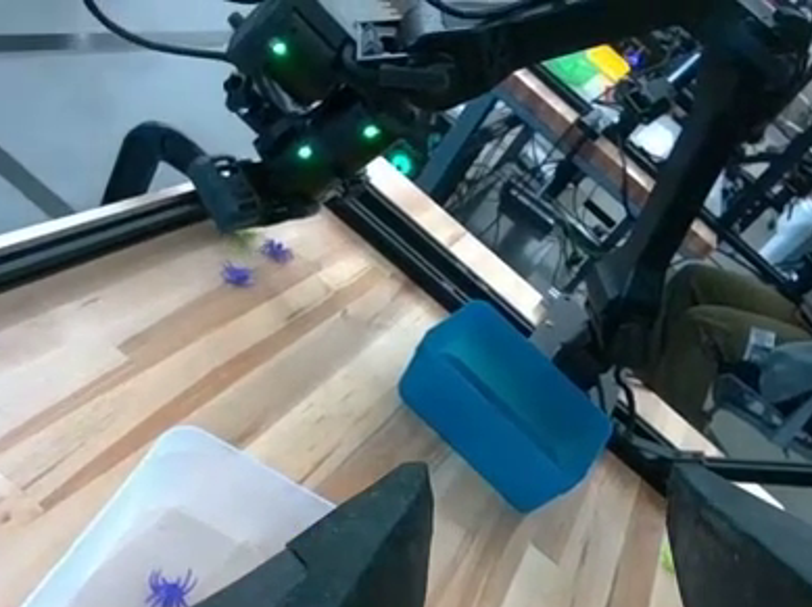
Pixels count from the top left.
**Question:** how far forward along the tool axis is the purple spider at (168, 591) relative to the finger tips
A) 14.9 cm
B) 33.0 cm
C) 10.0 cm
D) 22.2 cm
**Answer:** D)

**Question:** how do i move the hand so it points straight at the purple spider at (168, 591), left/right and up/down
A) right: 19.7 cm; up: 18.8 cm
B) left: 19.7 cm; up: 18.8 cm
C) left: 19.7 cm; down: 18.8 cm
D) right: 19.7 cm; down: 18.8 cm
**Answer:** C)

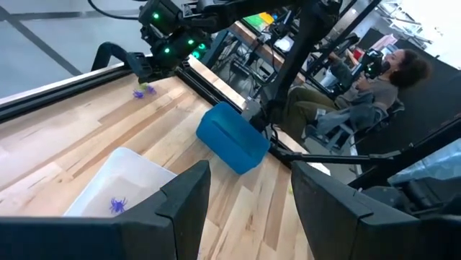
**Question:** how far forward along the tool axis is the purple spider at (117, 205) relative to the finger tips
A) 2.9 cm
B) 5.7 cm
C) 22.0 cm
D) 11.2 cm
**Answer:** C)

**Question:** how do i move the hand so it points straight at the purple spider at (117, 205), left/right and up/down
A) left: 19.9 cm; up: 18.8 cm
B) right: 19.9 cm; up: 18.8 cm
C) left: 19.9 cm; down: 18.8 cm
D) right: 19.9 cm; down: 18.8 cm
**Answer:** C)

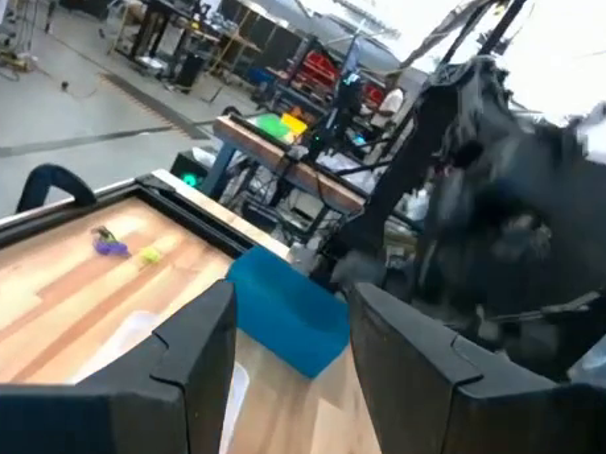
**Question:** how far forward along the tool axis is the teal bin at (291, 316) relative to the finger tips
A) 57.1 cm
B) 37.7 cm
**Answer:** B)

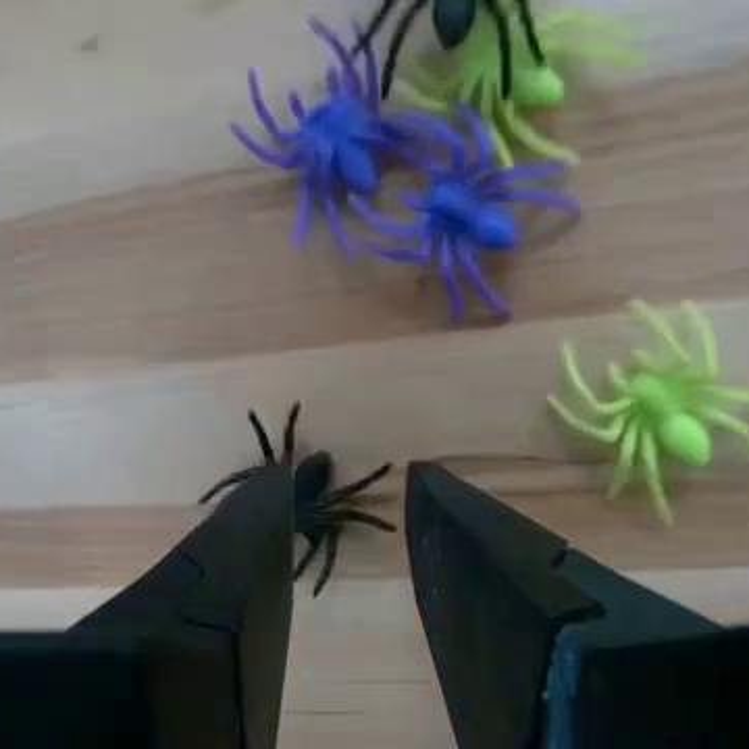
**Question:** how far forward along the tool axis is the black spider at (325, 512) relative to the finger tips
**Answer:** 0.8 cm

